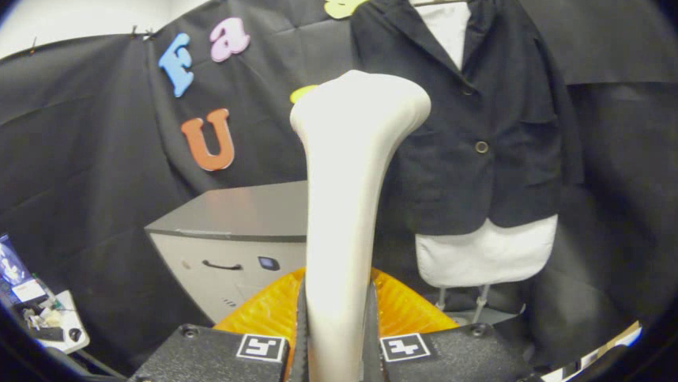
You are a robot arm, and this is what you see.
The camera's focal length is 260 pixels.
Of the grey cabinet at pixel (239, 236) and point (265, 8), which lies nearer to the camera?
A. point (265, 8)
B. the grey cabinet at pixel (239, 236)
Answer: B.
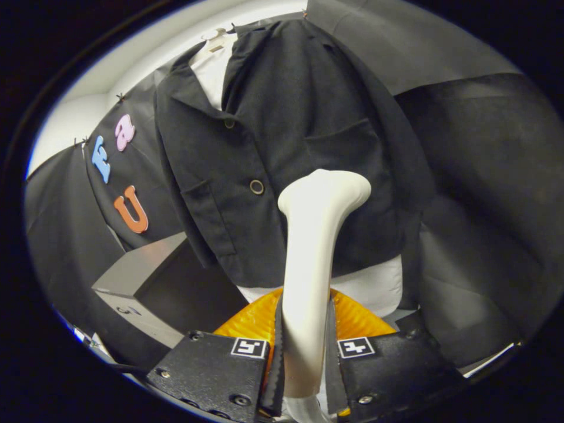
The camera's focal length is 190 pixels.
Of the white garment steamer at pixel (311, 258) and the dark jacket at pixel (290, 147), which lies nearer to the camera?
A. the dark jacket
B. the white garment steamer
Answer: B.
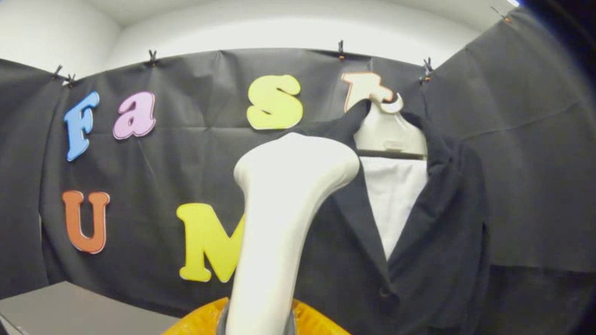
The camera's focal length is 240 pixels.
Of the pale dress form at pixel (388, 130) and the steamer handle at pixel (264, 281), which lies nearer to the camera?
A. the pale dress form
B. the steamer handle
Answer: B.
